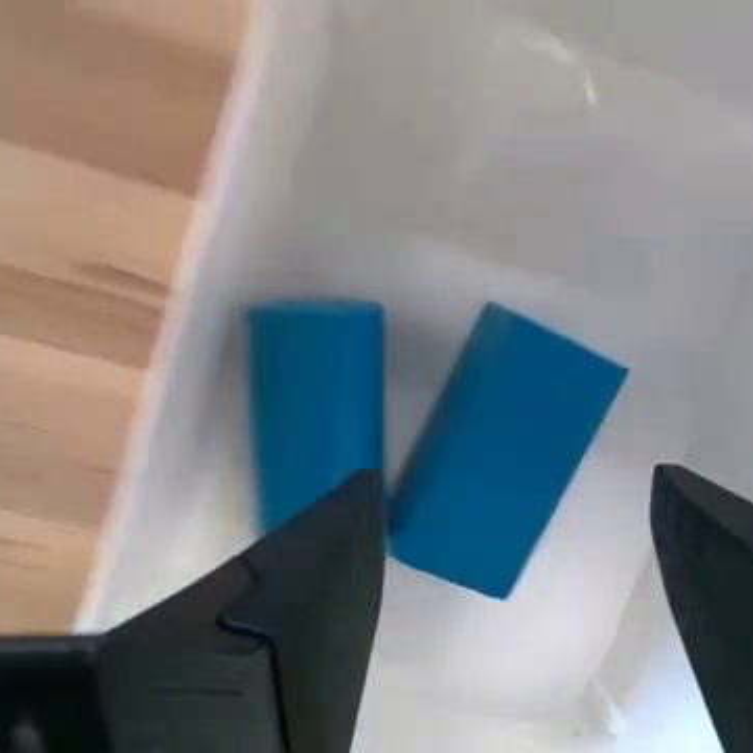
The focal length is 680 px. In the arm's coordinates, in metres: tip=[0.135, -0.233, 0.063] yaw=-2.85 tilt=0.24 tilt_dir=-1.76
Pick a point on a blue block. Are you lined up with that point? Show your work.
Blue block: at (530, 390)
Going straight down, the gripper lands at: (487, 430)
Offset right in the picture ≈ 0.010 m
Offset up in the picture ≈ 0.009 m
Picture right, in the arm's axes = (cos(yaw), sin(yaw)) = (cos(-2.85), sin(-2.85)) = (-0.958, -0.287)
Picture up, in the arm's axes = (-sin(yaw), cos(yaw)) = (0.287, -0.958)
Move = offset right · picture right + offset up · picture up = 0.010 · (-0.958, -0.287) + 0.009 · (0.287, -0.958) = (-0.007, -0.011) m
Target = tip + move = (0.135, -0.233) + (-0.007, -0.011) = (0.128, -0.244) m
Length of the move = √((-0.007)² + (-0.011)²) = 0.013 m
Lined up (within 0.02 m)? 0.013 < 0.02, so yes
